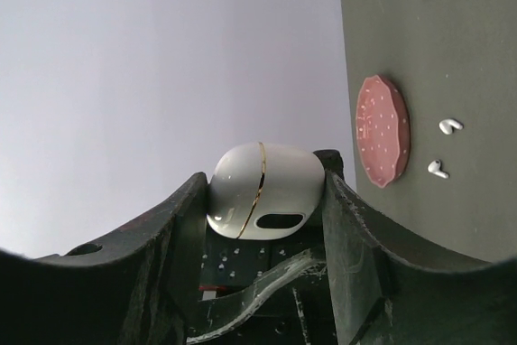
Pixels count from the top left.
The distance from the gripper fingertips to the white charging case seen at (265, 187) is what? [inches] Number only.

0.7

